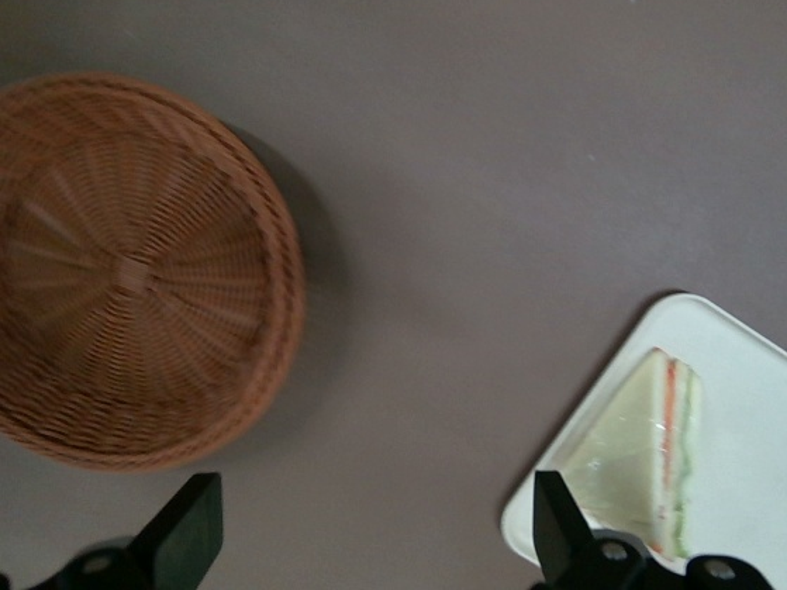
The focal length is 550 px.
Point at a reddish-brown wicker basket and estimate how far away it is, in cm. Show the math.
Pixel: (151, 269)
Endpoints: (152, 86), (152, 468)
Size in pixels = 468 - 86 = 382 px
Physical size ≈ 28.2 cm
Depth = focal length * physical size / size in pixels = 550 * 28.2 / 382 = 40.6 cm
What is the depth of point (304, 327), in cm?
44.7
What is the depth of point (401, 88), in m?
0.421
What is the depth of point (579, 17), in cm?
41.1
